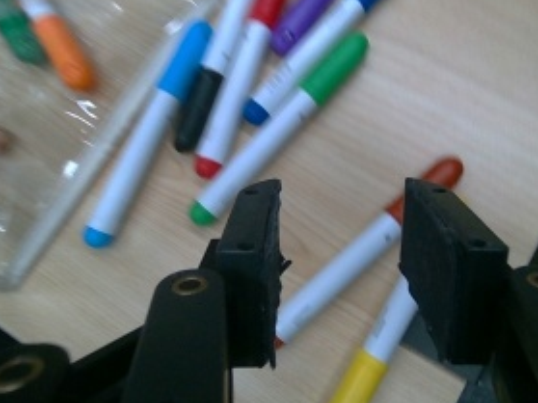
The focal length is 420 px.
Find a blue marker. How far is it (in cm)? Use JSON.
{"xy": [139, 149], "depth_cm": 22.2}
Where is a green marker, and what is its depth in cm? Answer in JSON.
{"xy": [6, 14], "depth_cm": 24.4}
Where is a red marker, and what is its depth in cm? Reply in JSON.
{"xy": [216, 139], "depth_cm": 22.2}
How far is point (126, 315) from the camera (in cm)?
22.0
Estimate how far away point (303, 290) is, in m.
0.21
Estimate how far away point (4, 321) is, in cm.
22.1
